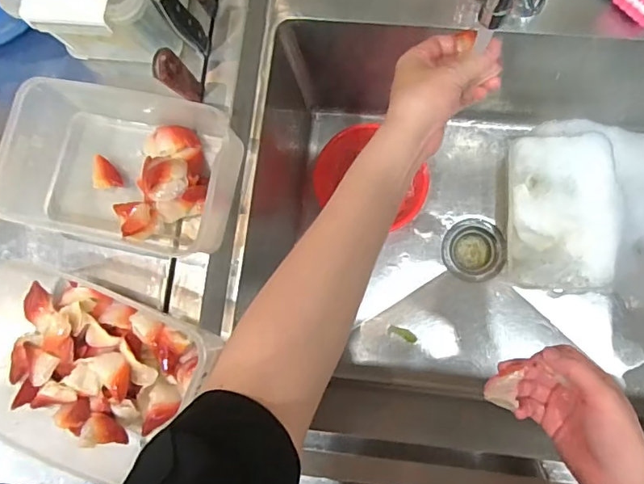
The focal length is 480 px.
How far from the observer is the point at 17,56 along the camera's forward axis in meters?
0.672

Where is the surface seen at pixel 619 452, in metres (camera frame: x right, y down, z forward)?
(0.232, 0.163, 0.365)

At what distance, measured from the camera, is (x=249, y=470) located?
0.291 metres

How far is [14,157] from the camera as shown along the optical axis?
58.4cm

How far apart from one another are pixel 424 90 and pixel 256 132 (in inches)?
11.12

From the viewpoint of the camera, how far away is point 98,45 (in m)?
0.607

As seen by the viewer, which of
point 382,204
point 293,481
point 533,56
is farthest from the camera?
point 533,56

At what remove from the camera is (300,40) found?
716mm

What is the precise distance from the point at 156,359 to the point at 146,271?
10.6 cm

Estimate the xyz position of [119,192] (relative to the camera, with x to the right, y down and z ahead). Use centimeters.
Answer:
(-24.2, -6.0, 60.3)

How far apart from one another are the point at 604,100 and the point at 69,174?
2.682ft

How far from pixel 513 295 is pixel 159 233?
593 mm

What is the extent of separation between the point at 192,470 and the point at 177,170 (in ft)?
1.236

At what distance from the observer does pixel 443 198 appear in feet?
2.881

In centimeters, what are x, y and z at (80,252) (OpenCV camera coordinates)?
(-28.2, 1.1, 59.5)

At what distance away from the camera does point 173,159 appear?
57.4cm

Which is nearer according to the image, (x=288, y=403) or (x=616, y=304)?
(x=288, y=403)

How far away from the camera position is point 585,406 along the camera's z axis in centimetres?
38.5

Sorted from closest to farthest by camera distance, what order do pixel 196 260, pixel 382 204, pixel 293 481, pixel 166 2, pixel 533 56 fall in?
pixel 293 481
pixel 382 204
pixel 166 2
pixel 196 260
pixel 533 56

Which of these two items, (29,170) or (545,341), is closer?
(29,170)

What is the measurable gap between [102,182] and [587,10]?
0.640 metres

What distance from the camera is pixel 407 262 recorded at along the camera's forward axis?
0.862 m

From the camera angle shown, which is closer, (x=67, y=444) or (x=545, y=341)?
(x=67, y=444)
